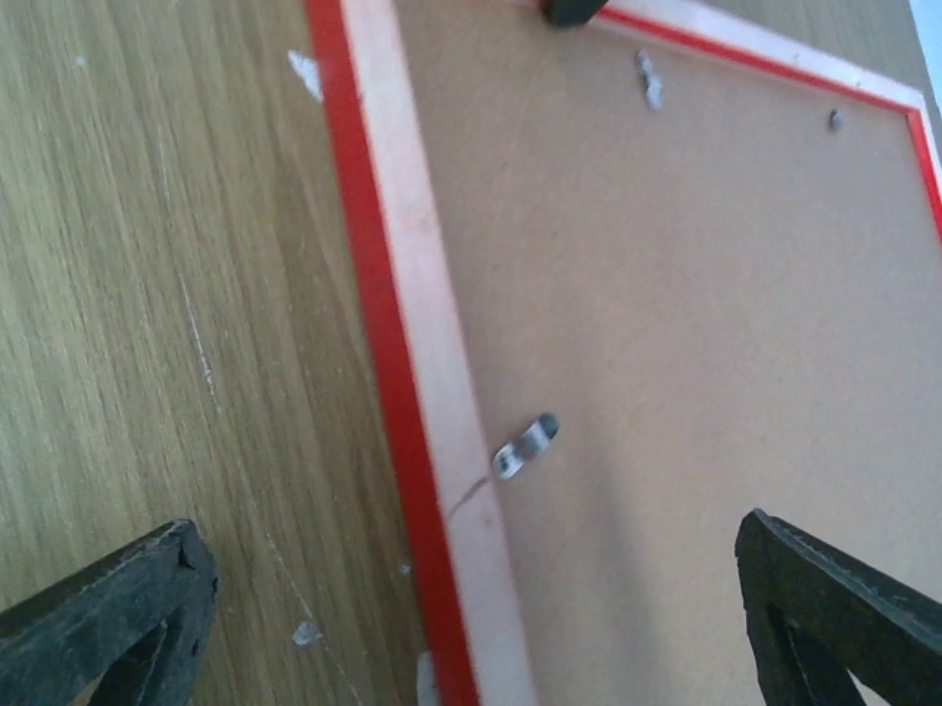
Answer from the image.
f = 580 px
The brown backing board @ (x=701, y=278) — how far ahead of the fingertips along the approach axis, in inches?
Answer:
About 6.0 inches, forward only.
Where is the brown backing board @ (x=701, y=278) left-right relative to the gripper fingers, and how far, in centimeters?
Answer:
It comes to 9.2 centimeters right.
